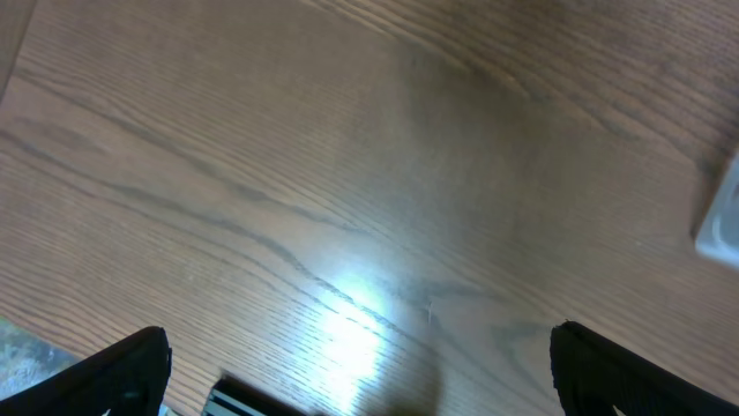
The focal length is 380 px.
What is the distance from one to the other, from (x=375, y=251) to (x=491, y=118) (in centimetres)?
17.0

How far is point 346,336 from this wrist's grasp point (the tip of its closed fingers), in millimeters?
304

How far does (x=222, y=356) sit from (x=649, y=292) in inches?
16.96

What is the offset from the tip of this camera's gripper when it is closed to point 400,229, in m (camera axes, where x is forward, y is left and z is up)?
(0.275, -0.028, 0.013)

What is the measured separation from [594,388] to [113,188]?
1.513ft

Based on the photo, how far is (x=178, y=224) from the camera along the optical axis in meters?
0.394

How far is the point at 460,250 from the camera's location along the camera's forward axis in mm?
366

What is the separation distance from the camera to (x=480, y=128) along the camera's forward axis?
35.7 centimetres

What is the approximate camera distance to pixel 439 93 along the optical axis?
14.15 inches

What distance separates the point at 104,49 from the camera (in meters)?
0.393

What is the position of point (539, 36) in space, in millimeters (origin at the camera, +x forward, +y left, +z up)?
(347, -156, 161)

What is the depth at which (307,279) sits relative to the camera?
38.3cm

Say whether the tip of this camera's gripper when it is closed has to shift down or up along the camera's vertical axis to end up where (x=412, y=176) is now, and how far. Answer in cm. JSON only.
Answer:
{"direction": "up", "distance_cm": 6.5}

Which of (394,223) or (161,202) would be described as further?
(161,202)

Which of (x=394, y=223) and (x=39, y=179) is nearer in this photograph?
(x=394, y=223)

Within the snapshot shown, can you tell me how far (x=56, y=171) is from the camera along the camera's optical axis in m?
0.406

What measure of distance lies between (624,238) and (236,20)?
0.434 meters

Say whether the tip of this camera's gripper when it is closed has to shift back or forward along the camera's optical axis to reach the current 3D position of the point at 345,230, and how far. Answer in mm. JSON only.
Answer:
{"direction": "forward", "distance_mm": 281}

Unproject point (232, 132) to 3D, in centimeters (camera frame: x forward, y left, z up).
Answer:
(38.3, 14.3, 7.8)

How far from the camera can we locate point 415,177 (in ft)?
1.202

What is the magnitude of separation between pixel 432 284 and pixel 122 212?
0.337 meters

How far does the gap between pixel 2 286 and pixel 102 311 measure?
0.402ft

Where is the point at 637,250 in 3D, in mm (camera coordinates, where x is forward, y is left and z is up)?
(349, -249, -39)

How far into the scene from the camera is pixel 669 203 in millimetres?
344
